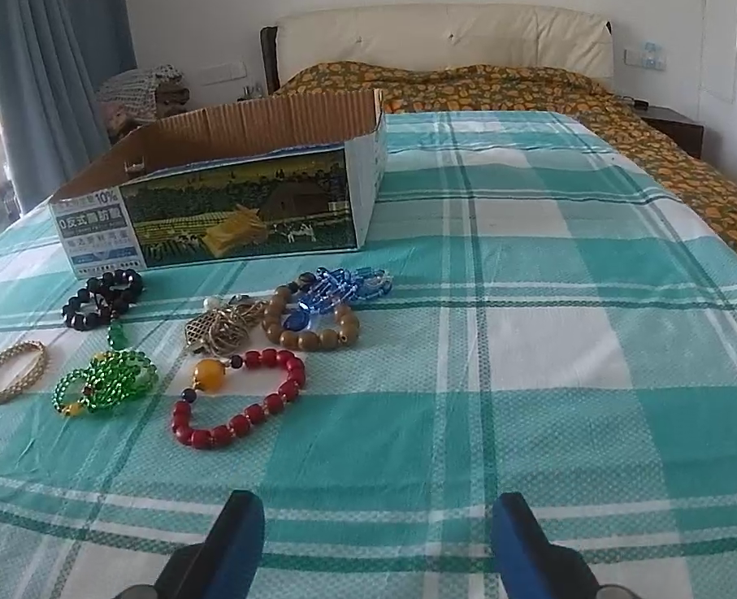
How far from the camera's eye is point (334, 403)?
24.2 cm

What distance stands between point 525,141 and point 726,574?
1.877 ft

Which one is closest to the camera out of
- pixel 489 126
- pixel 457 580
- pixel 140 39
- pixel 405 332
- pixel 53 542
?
pixel 457 580

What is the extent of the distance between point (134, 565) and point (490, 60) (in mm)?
2460

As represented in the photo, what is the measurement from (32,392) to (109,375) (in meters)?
0.082

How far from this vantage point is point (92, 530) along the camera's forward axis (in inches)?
7.18

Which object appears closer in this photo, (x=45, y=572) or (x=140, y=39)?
(x=45, y=572)

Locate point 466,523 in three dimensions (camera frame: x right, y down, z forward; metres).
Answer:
(0.038, 0.085, 0.175)

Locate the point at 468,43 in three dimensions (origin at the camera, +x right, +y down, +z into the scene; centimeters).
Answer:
(46.4, -123.8, 213.6)

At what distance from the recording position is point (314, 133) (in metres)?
0.520

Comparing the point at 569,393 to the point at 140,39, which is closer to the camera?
the point at 569,393

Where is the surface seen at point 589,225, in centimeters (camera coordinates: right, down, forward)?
(18.2, -6.6, 38.5)

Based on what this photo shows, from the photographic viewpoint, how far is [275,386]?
25.8 centimetres

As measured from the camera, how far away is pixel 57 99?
1.606 m

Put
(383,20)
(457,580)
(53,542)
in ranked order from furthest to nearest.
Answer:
(383,20) → (53,542) → (457,580)

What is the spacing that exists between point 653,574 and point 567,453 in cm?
6.8

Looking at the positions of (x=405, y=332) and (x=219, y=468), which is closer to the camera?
(x=219, y=468)

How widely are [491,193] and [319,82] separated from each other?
1921mm

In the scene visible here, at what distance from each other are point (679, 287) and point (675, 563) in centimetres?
21.4

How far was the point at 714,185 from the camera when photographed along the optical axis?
3.999 feet

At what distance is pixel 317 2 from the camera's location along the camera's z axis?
7.343ft

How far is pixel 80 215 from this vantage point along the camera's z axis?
1.232ft

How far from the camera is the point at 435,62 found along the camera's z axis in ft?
7.167
